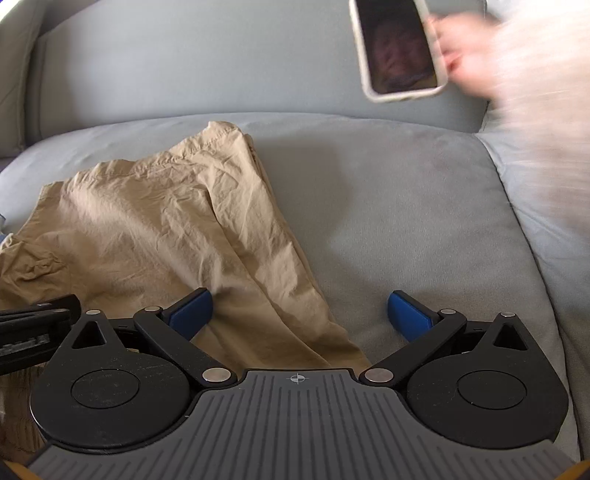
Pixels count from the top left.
Need to know if the surface at (123, 71) is further from the camera than the surface at (326, 21). True or false? -> True.
depth of the surface at (228, 340)
Round it. Tell me briefly. -> About 0.11 meters.
How far from the camera would you say the surface at (210, 183) is? Round it. Tell me briefly. -> Somewhere near 0.17 meters.
How far does the camera sit from the surface at (238, 175)? Round it. Tell me briefly. -> It's about 0.17 meters away.
